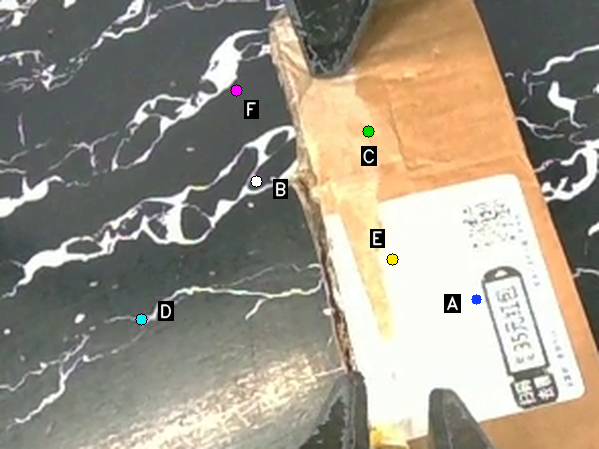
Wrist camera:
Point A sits 23.5 cm from the camera.
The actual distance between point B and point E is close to 11.8 cm.
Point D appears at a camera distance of 33.3 cm.
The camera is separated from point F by 37.1 cm.
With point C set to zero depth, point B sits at 8.1 cm.
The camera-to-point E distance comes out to 24.6 cm.
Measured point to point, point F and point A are 17.8 cm apart.
